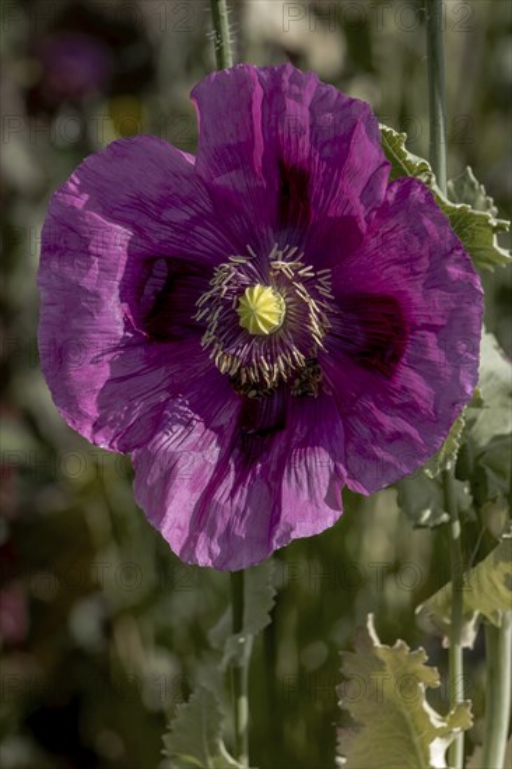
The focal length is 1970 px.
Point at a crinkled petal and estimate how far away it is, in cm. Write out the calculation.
Location: (403, 339)
Endpoints: (381, 487), (420, 182)
Size in pixels = √((420 − 381)² + (487 − 182)²) = 307 px
Actual size ≈ 6.2 cm
Distance from the camera = focal length × actual size ÷ size in pixels = 1970 × 6.2 ÷ 307 = 39.8 cm
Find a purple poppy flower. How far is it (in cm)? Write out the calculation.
Location: (258, 316)
Endpoints: (245, 65), (266, 555)
Size in pixels = √((266 − 245)² + (555 − 65)²) = 490 px
Actual size ≈ 10.3 cm
Distance from the camera = focal length × actual size ÷ size in pixels = 1970 × 10.3 ÷ 490 = 41.4 cm
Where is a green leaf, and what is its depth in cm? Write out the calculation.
Location: (251, 614)
Endpoints: (221, 667), (273, 562)
Size in pixels = √((273 − 221)² + (667 − 562)²) = 117 px
Actual size ≈ 2.7 cm
Distance from the camera = focal length × actual size ÷ size in pixels = 1970 × 2.7 ÷ 117 = 45.5 cm
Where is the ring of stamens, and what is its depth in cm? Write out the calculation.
Location: (283, 340)
Endpoints: (262, 394), (276, 245)
Size in pixels = √((276 − 262)² + (394 − 245)²) = 150 px
Actual size ≈ 3.3 cm
Distance from the camera = focal length × actual size ÷ size in pixels = 1970 × 3.3 ÷ 150 = 43.3 cm
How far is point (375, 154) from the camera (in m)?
0.387
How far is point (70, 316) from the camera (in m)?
0.406
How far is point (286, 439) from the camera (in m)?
0.417
